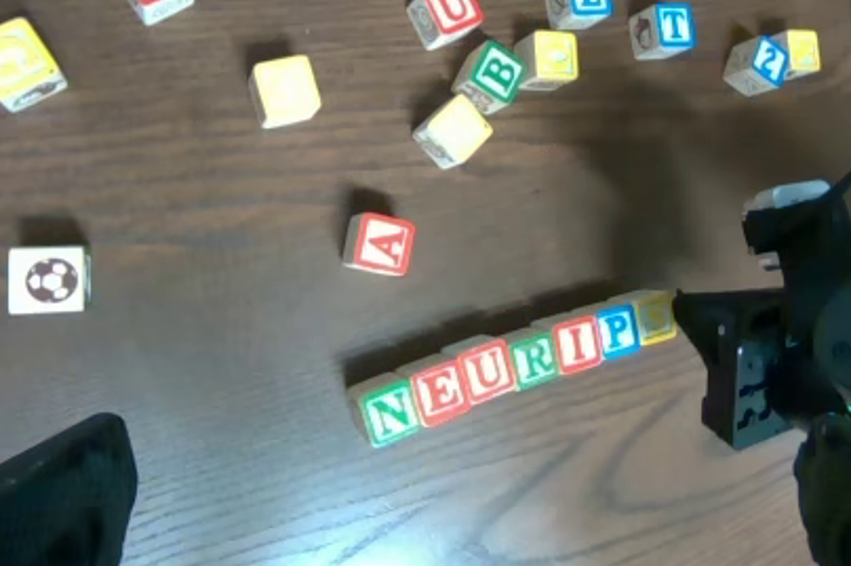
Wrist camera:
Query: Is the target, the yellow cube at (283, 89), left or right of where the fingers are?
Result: Hmm, left.
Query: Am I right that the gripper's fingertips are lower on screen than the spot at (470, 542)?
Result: No.
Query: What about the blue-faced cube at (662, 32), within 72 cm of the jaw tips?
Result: Yes.
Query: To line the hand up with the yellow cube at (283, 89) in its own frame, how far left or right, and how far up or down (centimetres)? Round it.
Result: Move the gripper 9 cm left and 3 cm down.
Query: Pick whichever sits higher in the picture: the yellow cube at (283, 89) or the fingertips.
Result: The yellow cube at (283, 89) is higher in the picture.
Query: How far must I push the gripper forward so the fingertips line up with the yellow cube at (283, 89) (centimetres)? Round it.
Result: 28 cm from the fingertips.
